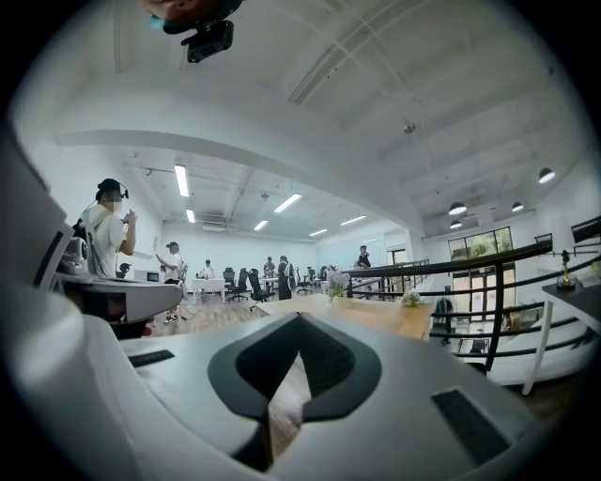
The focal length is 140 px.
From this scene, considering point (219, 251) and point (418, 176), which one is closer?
point (418, 176)

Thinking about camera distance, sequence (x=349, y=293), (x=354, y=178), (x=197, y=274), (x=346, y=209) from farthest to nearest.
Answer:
(x=346, y=209), (x=197, y=274), (x=354, y=178), (x=349, y=293)

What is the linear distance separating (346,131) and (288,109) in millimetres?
1283

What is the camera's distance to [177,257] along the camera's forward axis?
85.39 inches

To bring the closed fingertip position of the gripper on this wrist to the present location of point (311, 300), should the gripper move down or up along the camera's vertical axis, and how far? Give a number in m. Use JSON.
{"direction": "down", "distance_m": 0.527}

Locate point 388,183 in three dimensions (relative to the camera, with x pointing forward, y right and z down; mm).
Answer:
(2945, 2115, -1367)

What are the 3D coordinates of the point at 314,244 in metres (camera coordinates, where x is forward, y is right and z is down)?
(6.321, 0.636, 0.182)

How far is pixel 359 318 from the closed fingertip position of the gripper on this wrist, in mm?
798

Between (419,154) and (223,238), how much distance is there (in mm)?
6829

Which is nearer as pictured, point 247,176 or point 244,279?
point 247,176

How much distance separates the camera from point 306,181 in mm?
1605

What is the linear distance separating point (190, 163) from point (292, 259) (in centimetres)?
478.3

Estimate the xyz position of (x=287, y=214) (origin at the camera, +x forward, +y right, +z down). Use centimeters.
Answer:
(584.2, -50.7, -108.8)

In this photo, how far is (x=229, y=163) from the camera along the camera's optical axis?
260.9 centimetres

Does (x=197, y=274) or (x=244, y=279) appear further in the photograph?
(x=244, y=279)

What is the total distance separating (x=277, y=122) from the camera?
1.302 metres

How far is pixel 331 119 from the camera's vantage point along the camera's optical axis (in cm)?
194.6

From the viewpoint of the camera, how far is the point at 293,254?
6046 mm

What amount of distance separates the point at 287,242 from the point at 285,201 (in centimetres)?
306.2

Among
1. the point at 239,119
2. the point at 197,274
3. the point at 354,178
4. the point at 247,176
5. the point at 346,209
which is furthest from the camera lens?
the point at 346,209

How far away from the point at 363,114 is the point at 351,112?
21.5 centimetres

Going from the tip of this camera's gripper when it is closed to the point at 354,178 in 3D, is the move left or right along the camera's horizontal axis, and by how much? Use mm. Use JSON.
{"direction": "right", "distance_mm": 848}

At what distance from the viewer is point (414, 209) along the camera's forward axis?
4491 millimetres

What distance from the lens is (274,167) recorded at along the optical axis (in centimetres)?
132.8

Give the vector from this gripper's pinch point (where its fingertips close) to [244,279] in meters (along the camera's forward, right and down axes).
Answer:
(4.486, -1.888, 1.278)

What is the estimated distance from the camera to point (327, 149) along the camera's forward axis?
1721 mm

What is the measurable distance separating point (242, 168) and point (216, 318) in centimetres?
320.3
